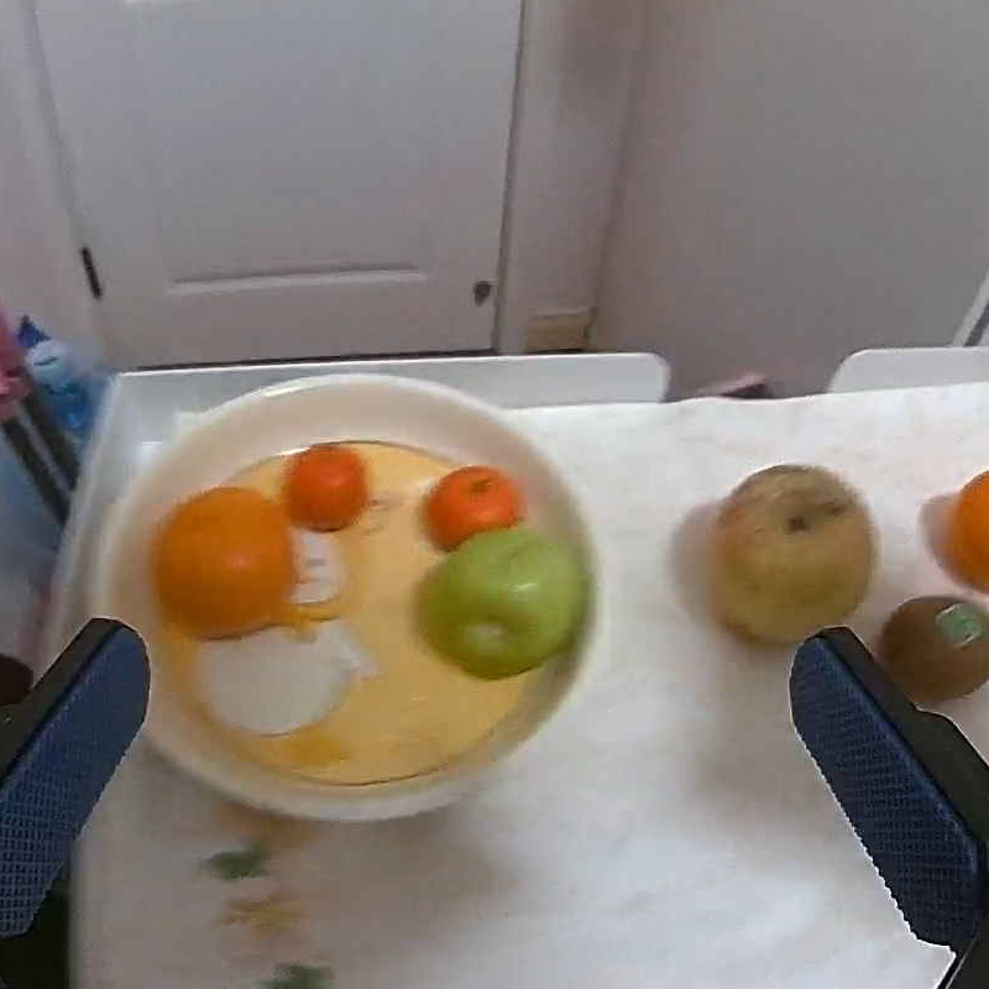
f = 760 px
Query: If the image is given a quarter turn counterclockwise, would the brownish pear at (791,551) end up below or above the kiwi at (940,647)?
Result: Below.
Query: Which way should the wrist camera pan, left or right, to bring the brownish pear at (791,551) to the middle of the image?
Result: Right.
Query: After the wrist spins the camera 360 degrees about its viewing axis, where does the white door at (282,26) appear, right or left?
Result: Left.
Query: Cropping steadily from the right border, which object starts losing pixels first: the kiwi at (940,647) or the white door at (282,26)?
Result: The kiwi.
